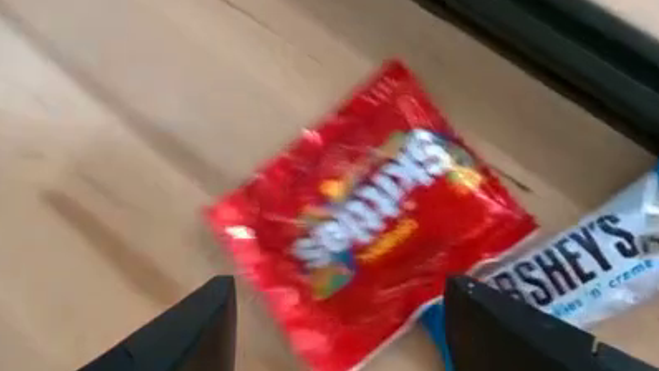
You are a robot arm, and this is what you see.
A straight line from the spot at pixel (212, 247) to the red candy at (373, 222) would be 5.9 cm long.
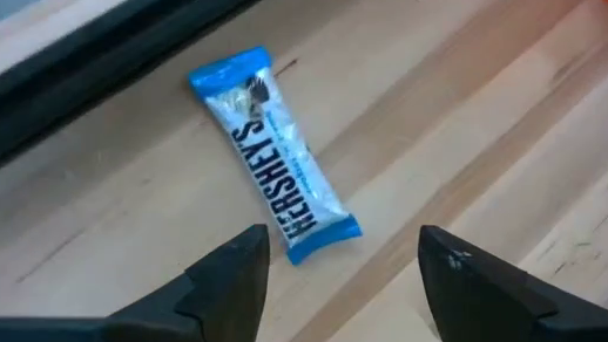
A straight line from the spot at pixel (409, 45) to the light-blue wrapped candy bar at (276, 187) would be 9.9 cm long.
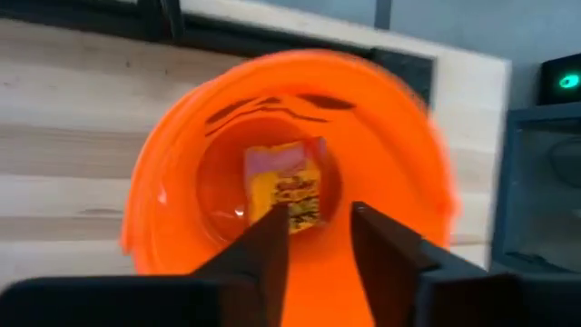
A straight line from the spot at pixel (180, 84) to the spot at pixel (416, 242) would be 19.9 cm long.
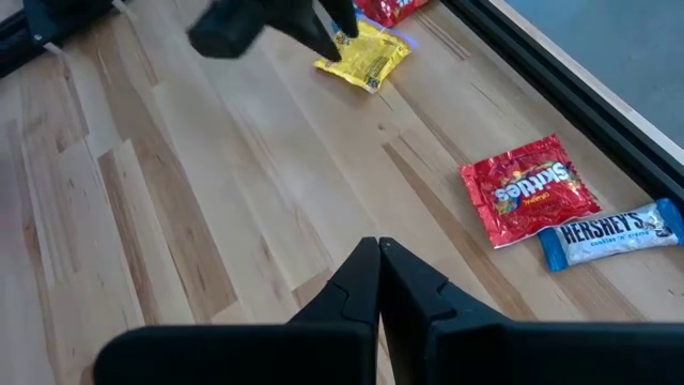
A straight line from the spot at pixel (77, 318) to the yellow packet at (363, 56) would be 37.4 cm long.
